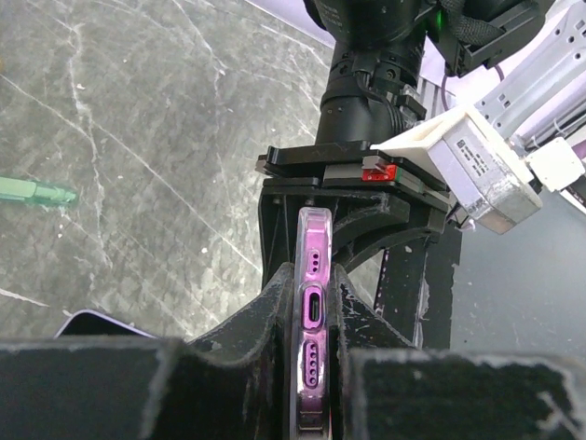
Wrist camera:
Work out which of point (7, 240) and point (280, 225) is closer to the camera. Tell me briefly. That would be point (280, 225).
Along the camera's optical axis, how much farther is point (53, 305) than point (445, 148)? Tell me briefly. Point (53, 305) is farther by 0.235 m.
I'd like to know which is nearer the camera: point (42, 291) or point (119, 116). Tell me briefly. That would be point (42, 291).
